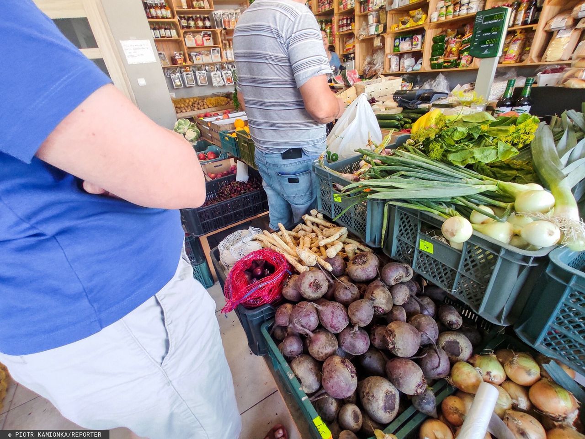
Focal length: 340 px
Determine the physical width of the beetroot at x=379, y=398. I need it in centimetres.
8.2
